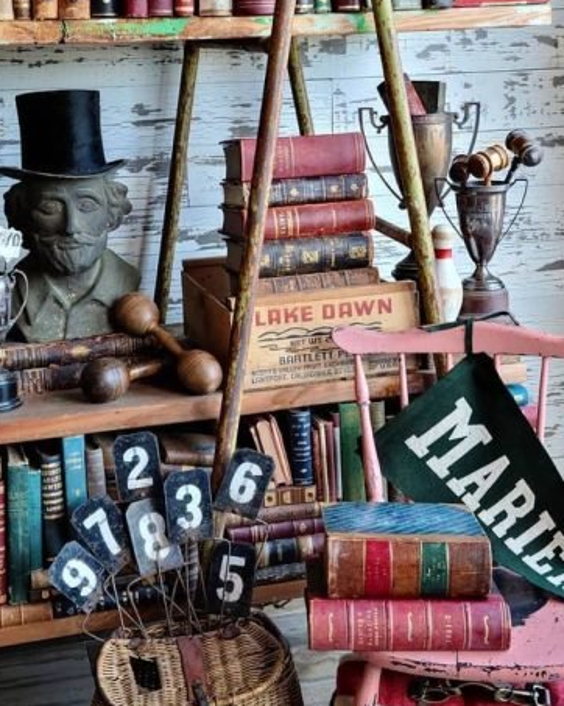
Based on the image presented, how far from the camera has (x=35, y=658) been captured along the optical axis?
2.67m

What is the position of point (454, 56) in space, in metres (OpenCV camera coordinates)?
(0.39, -0.66, 2.82)

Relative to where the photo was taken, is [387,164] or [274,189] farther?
[387,164]

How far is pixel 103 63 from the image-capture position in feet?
8.61

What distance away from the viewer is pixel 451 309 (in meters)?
2.43

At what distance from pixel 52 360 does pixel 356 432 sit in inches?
22.8

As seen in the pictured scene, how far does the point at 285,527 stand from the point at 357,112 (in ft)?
2.96

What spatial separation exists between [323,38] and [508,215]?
63 cm

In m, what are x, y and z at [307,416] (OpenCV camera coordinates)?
(0.05, 0.12, 2.36)

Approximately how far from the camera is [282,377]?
2.31 metres

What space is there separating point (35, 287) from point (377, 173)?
0.79 meters

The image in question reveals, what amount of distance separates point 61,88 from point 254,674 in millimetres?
1294

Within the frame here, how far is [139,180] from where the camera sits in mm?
2691

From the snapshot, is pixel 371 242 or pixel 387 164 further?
pixel 387 164

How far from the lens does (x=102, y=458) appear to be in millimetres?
2292

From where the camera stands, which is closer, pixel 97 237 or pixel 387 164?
pixel 97 237

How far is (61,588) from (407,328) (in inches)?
32.1

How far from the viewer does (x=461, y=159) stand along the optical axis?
7.86ft

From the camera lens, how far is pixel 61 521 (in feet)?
7.51

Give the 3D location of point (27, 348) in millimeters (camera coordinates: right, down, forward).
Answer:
(-466, -9, 2329)

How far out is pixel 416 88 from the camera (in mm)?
2544
